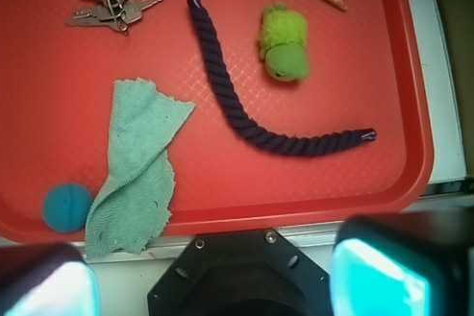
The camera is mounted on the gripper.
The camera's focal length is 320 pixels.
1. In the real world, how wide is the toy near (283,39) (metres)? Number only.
0.038
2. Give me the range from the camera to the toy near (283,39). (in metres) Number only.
0.259
